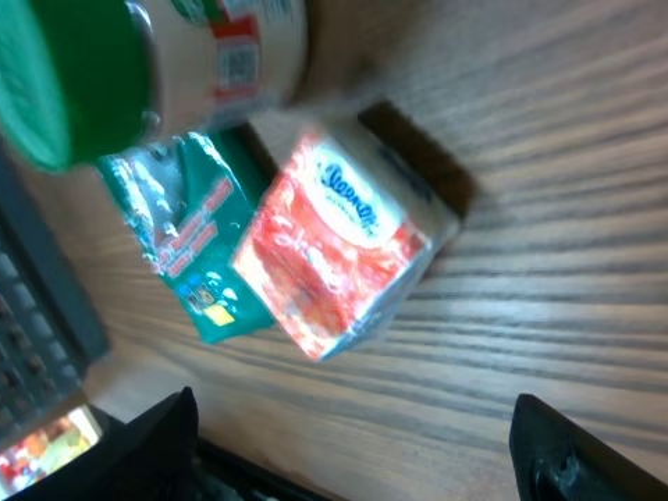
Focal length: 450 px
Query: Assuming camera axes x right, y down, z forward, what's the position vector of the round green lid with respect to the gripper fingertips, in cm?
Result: (-6.5, -7.7, 0.2)
